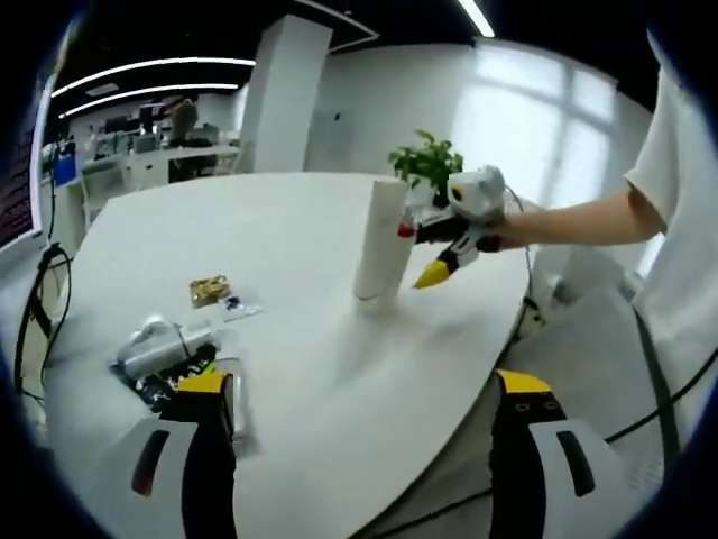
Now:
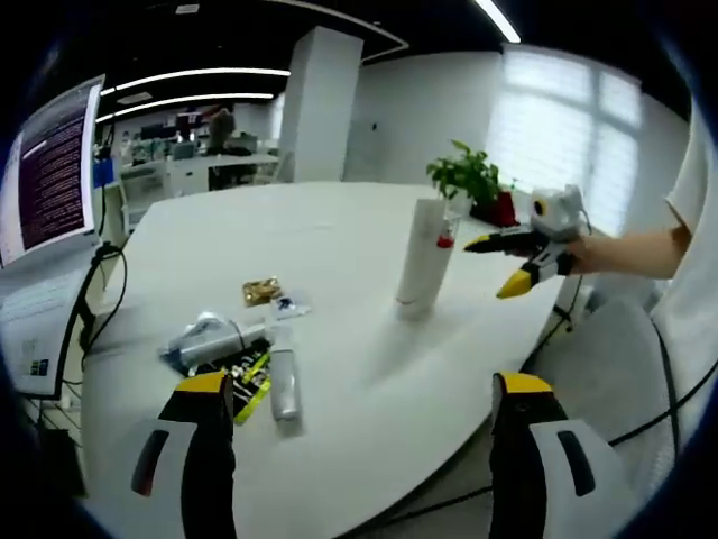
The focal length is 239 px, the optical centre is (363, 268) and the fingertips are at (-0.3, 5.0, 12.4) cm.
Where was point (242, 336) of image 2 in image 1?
[186, 343]
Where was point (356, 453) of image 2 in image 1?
[319, 471]
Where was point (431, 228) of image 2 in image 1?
[389, 214]
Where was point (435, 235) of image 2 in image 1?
[395, 223]
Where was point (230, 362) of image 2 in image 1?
[177, 372]
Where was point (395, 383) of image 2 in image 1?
[358, 389]
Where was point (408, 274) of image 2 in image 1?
[366, 267]
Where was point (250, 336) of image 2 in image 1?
[195, 342]
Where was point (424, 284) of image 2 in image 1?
[384, 277]
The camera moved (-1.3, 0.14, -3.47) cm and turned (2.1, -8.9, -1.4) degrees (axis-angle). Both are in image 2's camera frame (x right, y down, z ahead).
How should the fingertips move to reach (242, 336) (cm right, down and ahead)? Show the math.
In image 1: (186, 343)
Lens distortion: too large to triangulate
Depth ≈ 25.3 cm
Right of the camera ≈ -14.5 cm
Down from the camera ≈ 8.2 cm
From the fingertips = (right, down, depth) − fingertips = (-14.5, 8.2, 25.3) − (-0.3, 5.0, 12.4) = (-14.2, 3.2, 12.9) cm
Between the fingers? no
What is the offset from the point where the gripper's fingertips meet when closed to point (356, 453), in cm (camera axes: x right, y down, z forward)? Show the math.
In image 1: (319, 471)
Lens distortion: too large to triangulate
Depth ≈ 18.2 cm
Right of the camera ≈ -0.7 cm
Down from the camera ≈ 18.0 cm
From the fingertips = (right, down, depth) − fingertips = (-0.7, 18.0, 18.2) − (-0.3, 5.0, 12.4) = (-0.4, 13.0, 5.8) cm
Between the fingers? no
